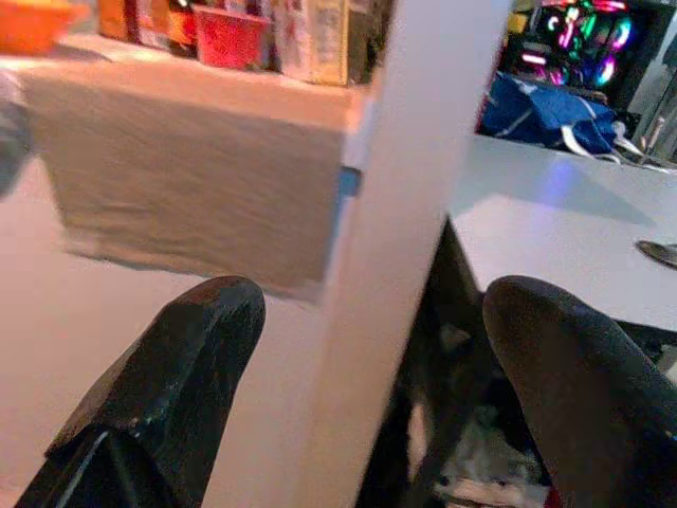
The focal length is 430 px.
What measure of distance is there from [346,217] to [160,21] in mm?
508

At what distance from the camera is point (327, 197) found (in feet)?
1.274

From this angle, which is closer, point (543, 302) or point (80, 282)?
point (543, 302)

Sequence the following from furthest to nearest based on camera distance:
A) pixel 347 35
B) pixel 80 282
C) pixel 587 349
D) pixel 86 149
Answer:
pixel 347 35
pixel 80 282
pixel 86 149
pixel 587 349

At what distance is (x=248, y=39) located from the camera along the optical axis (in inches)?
23.59

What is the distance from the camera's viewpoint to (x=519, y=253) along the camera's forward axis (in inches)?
18.10

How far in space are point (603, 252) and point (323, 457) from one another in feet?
1.471

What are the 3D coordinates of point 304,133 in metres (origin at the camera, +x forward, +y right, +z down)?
(0.361, -0.034, -0.100)

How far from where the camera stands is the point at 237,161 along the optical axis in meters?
0.376

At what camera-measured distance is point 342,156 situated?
37.1 cm

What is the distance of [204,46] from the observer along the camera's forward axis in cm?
61.4

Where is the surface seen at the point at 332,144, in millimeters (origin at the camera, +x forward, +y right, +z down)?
(365, -10, -92)

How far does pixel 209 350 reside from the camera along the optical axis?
0.231ft

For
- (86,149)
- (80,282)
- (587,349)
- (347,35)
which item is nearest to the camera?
(587,349)

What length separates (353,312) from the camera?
1.530 feet

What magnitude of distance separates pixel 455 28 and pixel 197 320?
12.57 inches

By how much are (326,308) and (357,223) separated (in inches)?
4.31

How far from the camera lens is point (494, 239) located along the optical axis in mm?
479

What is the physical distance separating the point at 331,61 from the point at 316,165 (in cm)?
32.2

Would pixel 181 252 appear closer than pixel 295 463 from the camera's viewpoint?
Yes

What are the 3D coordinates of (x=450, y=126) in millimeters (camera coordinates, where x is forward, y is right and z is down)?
(354, 86, -104)

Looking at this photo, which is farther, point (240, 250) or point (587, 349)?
point (240, 250)

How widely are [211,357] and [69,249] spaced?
466 millimetres
